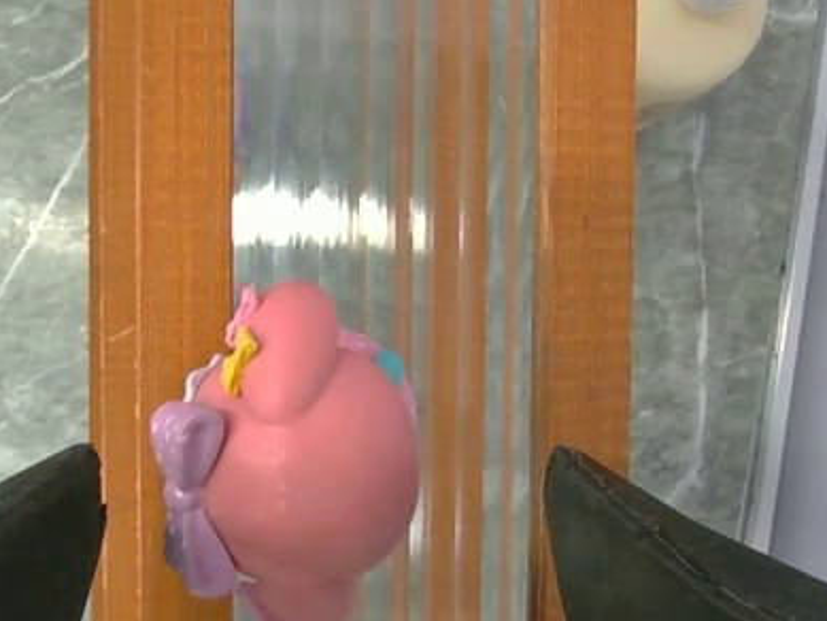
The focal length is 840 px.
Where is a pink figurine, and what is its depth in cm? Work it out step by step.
Location: (285, 447)
Opposite edges: (195, 591), (378, 343)
Size in the image = sqrt((378 - 195)**2 + (591 - 343)**2) = 308 px
Actual size ~ 4.9 cm
Depth = focal length * actual size / size in the image = 840 * 4.9 / 308 = 13.4 cm
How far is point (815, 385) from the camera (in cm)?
48.7
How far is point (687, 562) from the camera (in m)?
0.091
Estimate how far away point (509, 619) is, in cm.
18.2
